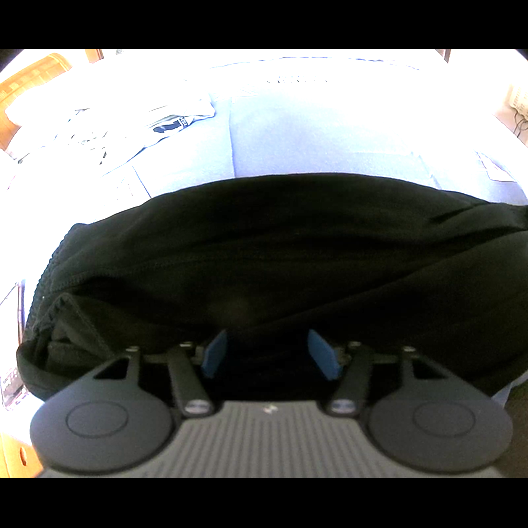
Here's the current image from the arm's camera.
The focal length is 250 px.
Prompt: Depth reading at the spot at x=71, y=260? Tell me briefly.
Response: 134 millimetres, roughly.

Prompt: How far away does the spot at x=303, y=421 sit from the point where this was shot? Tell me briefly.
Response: I'd say 52 millimetres.

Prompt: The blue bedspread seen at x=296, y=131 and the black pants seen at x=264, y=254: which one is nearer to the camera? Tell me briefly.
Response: Looks like the black pants.

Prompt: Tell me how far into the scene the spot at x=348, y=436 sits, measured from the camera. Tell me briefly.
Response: Roughly 46 millimetres.

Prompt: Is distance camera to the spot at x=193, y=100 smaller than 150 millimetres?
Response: no

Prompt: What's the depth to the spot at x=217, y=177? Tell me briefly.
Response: 252 millimetres from the camera.

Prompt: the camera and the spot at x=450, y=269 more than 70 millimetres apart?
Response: yes

